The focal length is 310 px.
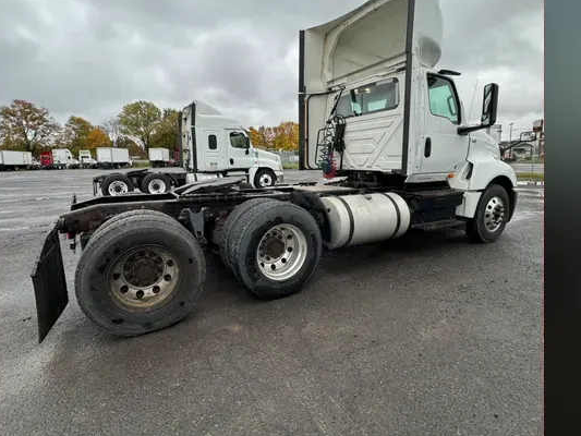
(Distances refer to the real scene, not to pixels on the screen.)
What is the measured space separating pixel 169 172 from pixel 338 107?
1016cm

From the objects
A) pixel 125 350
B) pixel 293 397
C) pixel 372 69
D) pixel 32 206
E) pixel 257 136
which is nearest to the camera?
pixel 293 397

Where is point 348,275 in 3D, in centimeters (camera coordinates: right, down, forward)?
(79, 78, 445)

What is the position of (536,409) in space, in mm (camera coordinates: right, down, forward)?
(1563, 1211, 2162)

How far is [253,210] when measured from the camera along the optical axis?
3557 millimetres

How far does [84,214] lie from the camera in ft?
10.8

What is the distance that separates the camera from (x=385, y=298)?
12.2 feet

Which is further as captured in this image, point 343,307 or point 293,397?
point 343,307

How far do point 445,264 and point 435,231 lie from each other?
2391mm

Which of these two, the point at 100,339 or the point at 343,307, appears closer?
the point at 100,339

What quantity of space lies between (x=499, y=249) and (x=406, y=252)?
1.69 m

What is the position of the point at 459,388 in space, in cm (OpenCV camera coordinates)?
(117, 118, 232)

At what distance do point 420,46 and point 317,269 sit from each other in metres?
3.54

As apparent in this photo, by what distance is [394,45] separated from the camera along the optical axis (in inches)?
220

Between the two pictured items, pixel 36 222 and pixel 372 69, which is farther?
pixel 36 222

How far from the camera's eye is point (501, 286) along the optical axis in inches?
163

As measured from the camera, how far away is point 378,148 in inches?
207

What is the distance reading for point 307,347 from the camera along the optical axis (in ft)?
8.99

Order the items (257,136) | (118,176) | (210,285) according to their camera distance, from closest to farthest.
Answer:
(210,285), (118,176), (257,136)

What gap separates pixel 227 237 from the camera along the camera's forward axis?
358 centimetres

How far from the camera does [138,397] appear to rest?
213 centimetres

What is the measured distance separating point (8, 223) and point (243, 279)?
26.5 feet

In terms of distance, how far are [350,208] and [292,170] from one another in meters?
30.9
